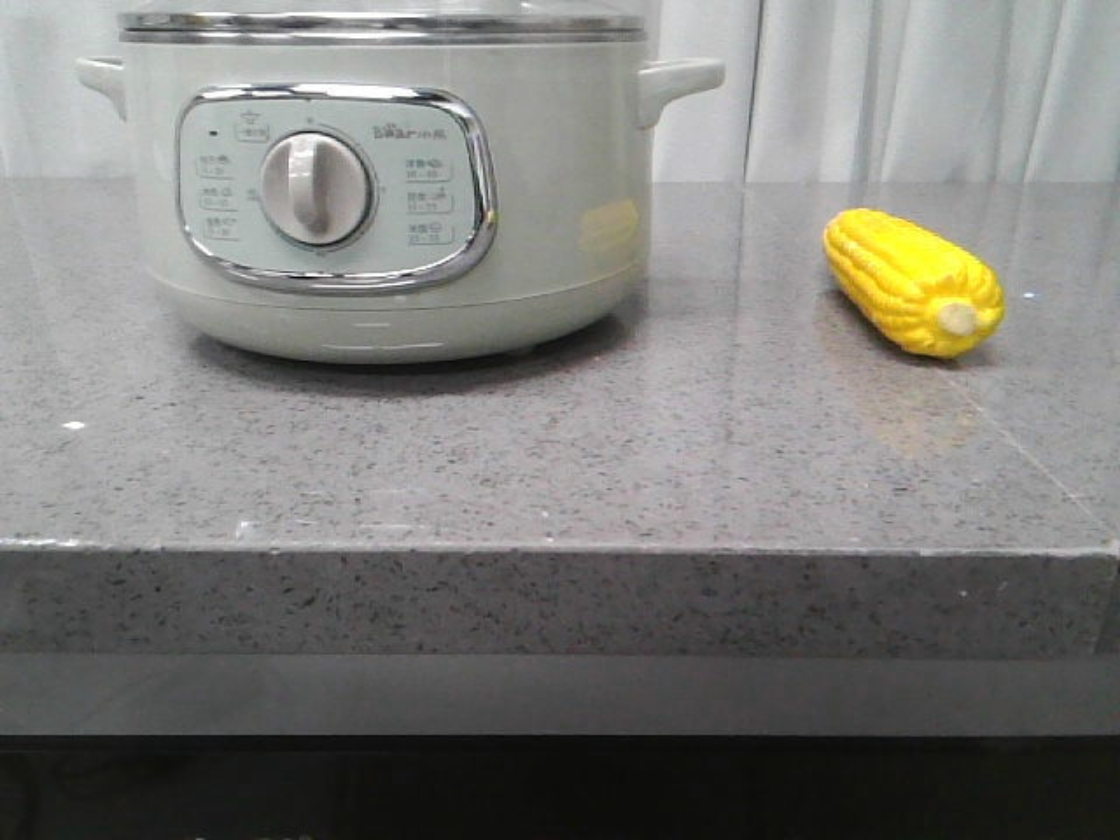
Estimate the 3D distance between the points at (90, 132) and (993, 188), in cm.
88.0
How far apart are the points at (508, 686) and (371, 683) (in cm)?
4.7
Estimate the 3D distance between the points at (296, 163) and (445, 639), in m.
0.170
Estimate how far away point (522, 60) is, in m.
0.318
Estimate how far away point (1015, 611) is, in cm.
25.8
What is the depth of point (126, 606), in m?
0.260
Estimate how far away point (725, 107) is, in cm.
80.4
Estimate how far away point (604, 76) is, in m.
0.348
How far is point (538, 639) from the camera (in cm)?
26.4
